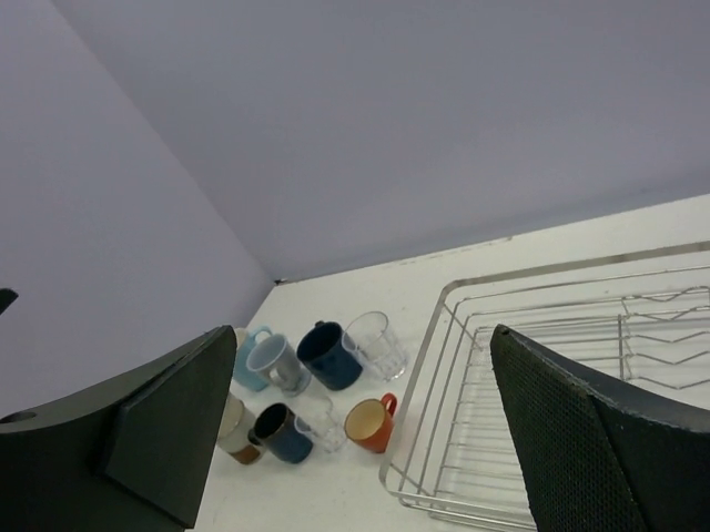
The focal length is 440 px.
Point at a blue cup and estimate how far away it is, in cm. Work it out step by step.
Position in the image: (314, 346)
Opposite edges: (309, 333), (356, 380)
Size in the image = √((356 − 309)² + (380 − 333)²) = 66 px
Actual size ≈ 11.6 cm
Distance = focal length × actual size / size in the image = 440 × 11.6 / 66 = 77.3 cm
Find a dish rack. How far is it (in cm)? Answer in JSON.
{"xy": [627, 315], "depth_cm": 56.3}
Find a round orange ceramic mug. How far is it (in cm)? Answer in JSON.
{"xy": [368, 421], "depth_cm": 59.1}
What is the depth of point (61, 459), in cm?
6.3
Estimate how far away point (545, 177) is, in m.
0.76
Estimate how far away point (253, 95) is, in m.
0.86
